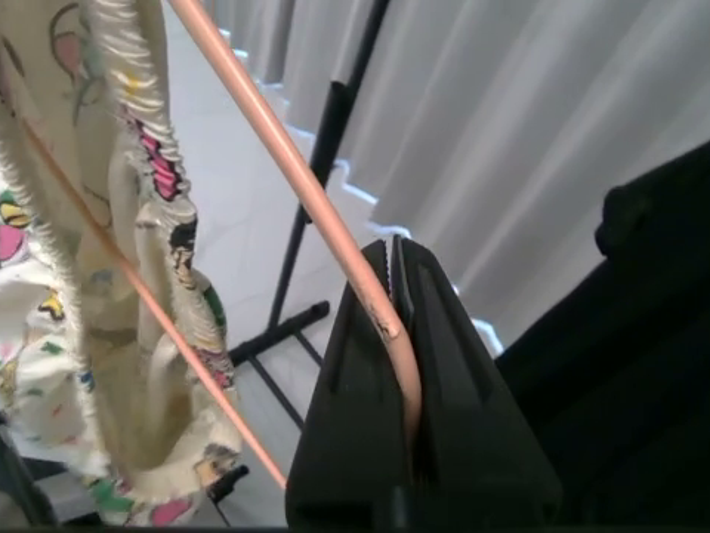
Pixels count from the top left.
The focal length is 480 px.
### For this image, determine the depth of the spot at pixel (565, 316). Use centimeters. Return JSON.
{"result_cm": 69.1}

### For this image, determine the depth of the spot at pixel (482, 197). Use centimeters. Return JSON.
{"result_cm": 134.7}

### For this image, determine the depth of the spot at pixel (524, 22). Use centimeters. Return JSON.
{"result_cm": 110.3}

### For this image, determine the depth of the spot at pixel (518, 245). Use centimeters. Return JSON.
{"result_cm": 129.6}

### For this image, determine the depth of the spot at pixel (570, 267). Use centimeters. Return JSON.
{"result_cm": 121.6}

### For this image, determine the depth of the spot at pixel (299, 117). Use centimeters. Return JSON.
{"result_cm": 181.0}

